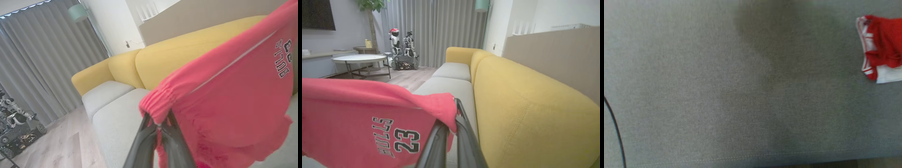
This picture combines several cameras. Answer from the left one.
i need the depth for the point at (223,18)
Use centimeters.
82.9

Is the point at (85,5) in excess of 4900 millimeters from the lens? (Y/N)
N

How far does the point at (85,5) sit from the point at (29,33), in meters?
1.171

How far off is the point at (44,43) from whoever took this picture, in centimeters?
300.4

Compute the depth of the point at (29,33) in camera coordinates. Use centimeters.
289.4

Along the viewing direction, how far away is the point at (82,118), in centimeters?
248.7

